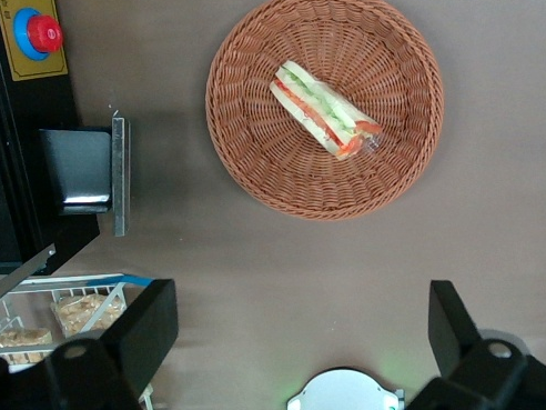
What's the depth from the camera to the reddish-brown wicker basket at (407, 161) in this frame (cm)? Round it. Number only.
56
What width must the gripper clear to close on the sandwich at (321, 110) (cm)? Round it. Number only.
5
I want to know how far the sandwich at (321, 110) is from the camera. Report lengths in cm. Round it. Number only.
49
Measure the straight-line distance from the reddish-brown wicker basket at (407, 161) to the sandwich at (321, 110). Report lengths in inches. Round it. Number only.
6
